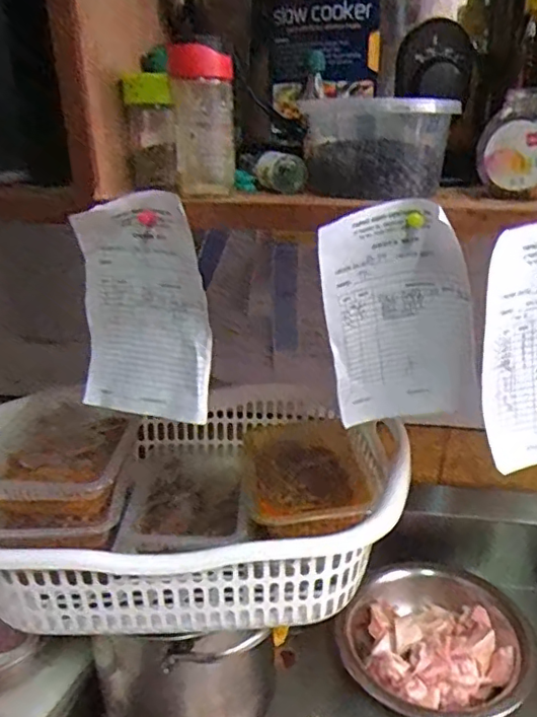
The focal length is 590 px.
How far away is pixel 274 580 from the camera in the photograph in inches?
20.86

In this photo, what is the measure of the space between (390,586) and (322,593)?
30.6cm

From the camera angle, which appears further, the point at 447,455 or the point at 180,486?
the point at 447,455

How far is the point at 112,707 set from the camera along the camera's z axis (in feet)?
2.205

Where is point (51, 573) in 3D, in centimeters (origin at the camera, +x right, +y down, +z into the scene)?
(-18.0, 17.9, 49.6)

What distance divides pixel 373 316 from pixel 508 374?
10.0cm

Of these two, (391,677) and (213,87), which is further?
(391,677)

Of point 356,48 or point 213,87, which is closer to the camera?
point 213,87

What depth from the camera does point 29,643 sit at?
657 mm

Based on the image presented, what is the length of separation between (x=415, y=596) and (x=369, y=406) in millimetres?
481

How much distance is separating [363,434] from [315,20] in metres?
0.448

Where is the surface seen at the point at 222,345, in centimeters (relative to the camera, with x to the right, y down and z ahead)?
(-6.0, -1.7, 78.8)

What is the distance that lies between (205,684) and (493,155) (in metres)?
0.578

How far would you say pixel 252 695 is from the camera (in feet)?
2.147

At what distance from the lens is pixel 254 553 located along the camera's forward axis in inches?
19.95

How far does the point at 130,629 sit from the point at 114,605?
4.5 cm

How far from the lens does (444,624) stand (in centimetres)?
76.8

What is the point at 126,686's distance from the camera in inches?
26.58

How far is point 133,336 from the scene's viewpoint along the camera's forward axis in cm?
45.1

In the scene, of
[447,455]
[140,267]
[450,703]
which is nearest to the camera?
[140,267]

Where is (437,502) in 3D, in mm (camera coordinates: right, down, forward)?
(263, 224, 898)

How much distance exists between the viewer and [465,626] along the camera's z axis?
30.15 inches

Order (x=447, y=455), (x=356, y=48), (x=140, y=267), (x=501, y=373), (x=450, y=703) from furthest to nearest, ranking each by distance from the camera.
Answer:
(x=447, y=455) → (x=450, y=703) → (x=356, y=48) → (x=140, y=267) → (x=501, y=373)
